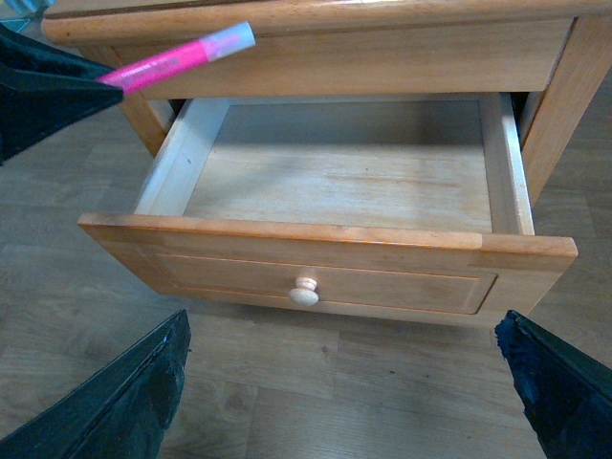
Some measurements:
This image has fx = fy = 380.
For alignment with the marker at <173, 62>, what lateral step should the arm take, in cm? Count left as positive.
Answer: 8.5
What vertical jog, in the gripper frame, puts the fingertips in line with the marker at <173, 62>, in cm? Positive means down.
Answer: -4.6
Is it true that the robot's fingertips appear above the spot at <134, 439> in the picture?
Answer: yes
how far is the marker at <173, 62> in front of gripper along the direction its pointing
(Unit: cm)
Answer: 16.1
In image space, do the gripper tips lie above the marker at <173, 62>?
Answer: no
